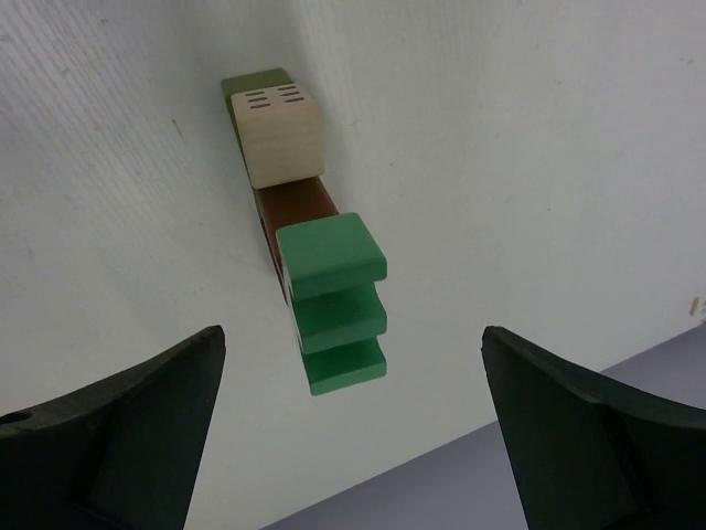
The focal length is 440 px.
### where is the green stepped block @ (344, 317) relative to the tan block @ (278, 120) in camera left/right, up/down, forward/back terms?
1) left 0.9 in / up 2.7 in / back 0.4 in
2) right 0.9 in / up 2.7 in / back 0.4 in
3) left 0.9 in / down 2.7 in / back 0.4 in
4) right 0.9 in / down 2.7 in / back 0.4 in
4) right 0.9 in / down 2.7 in / back 0.4 in

### Is the tan block @ (278, 120) skinnier than 0.63 in?
1) No
2) Yes
1) No

